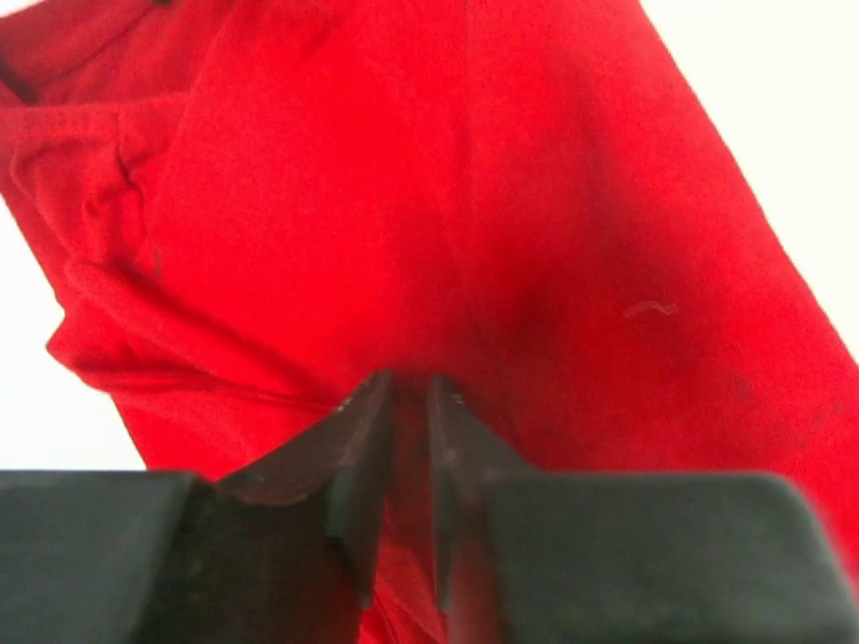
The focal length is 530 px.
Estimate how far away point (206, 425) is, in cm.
15.8
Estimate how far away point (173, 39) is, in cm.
14.6
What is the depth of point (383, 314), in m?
0.141
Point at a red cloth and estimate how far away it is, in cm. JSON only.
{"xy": [275, 200], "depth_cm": 14.3}
